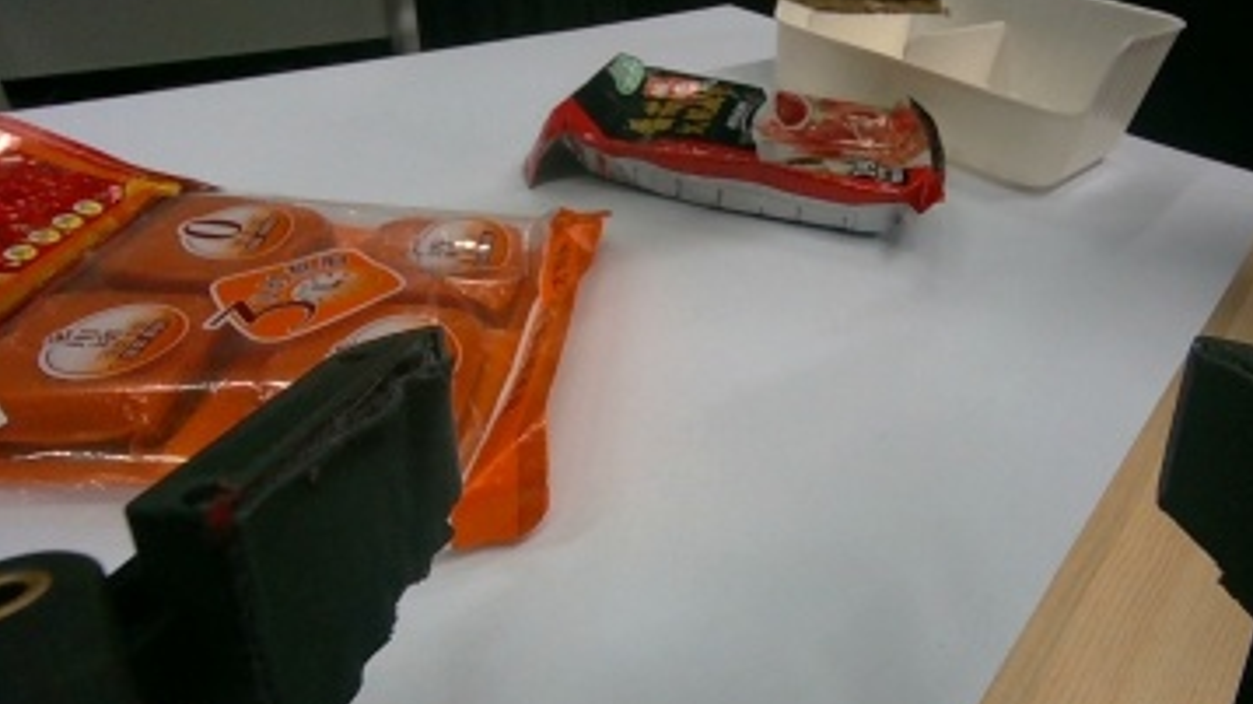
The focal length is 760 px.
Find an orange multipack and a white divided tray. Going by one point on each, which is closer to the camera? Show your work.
Orange multipack: at (239, 281), depth ≈ 24.7 cm
White divided tray: at (1030, 68), depth ≈ 53.2 cm
Comparison: 24.7 < 53.2
Closer: orange multipack
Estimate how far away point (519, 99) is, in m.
0.474
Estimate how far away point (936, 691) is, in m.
0.186
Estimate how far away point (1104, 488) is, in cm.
25.3
